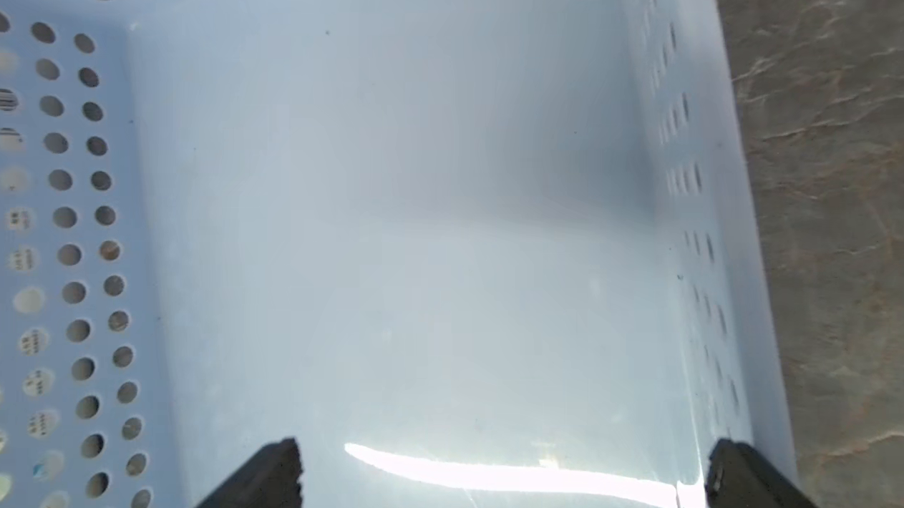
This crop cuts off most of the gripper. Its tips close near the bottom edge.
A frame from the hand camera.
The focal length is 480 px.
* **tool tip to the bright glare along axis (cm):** 6.0
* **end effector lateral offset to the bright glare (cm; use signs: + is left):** 1.1
